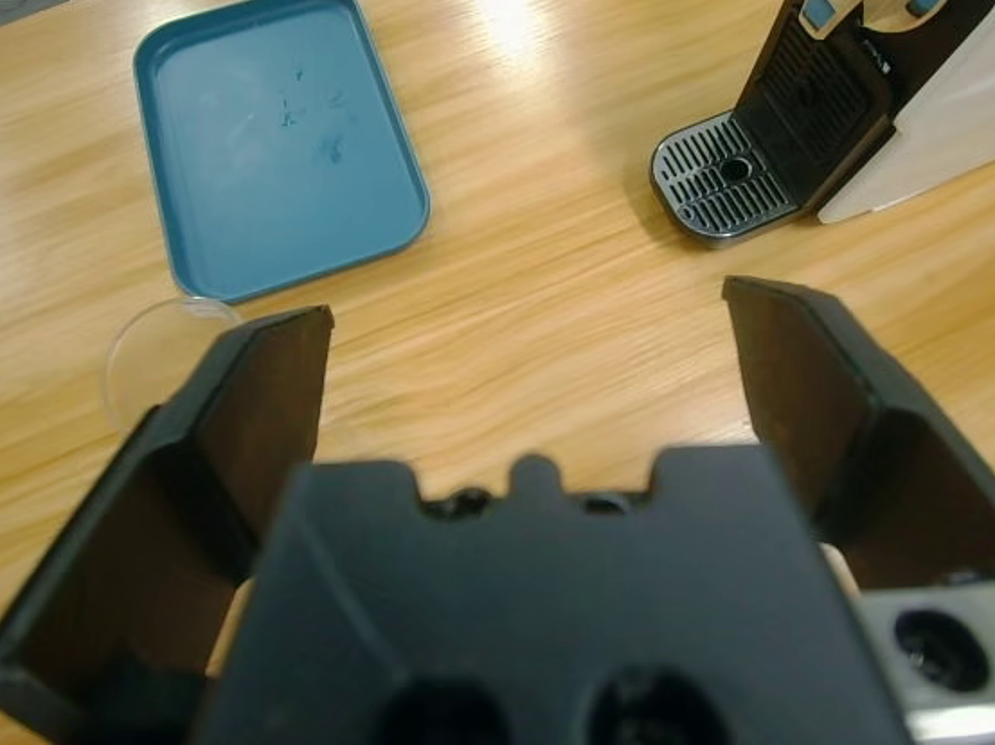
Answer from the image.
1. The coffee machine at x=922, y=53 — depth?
About 22.6 centimetres.
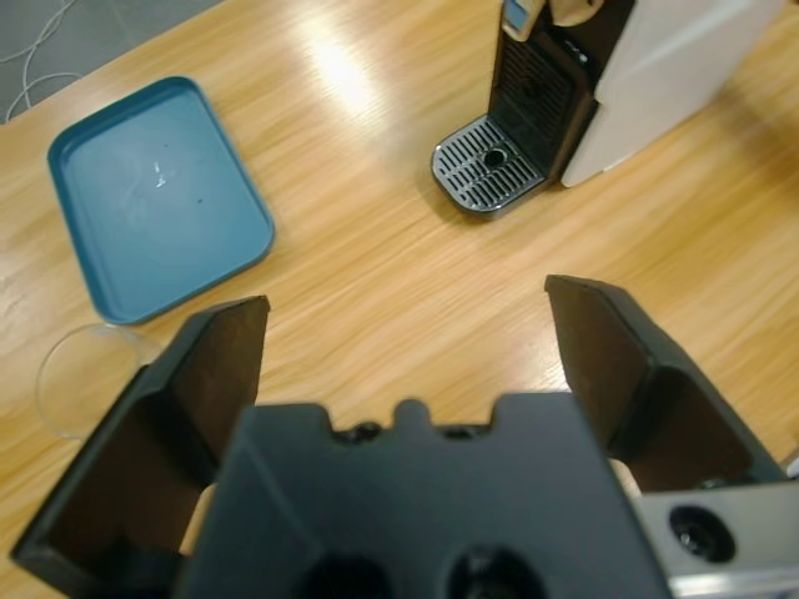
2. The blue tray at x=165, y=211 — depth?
About 34.5 centimetres.
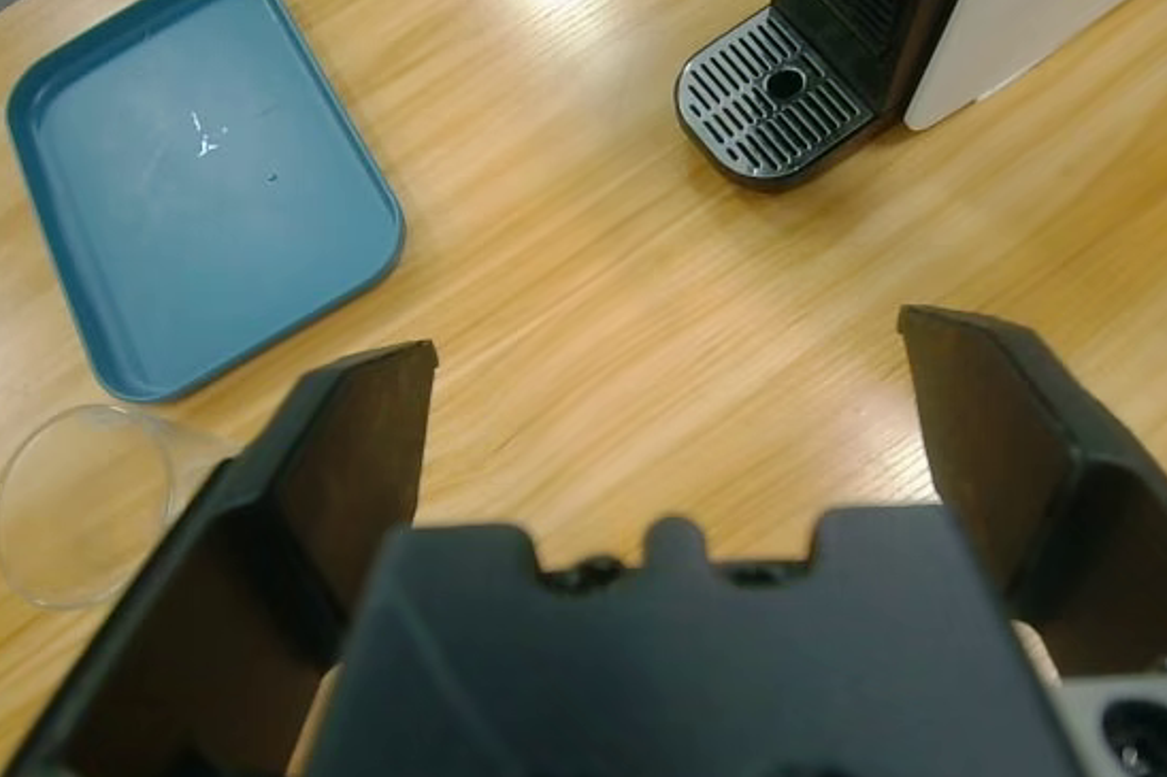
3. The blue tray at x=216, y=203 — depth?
About 33.4 centimetres.
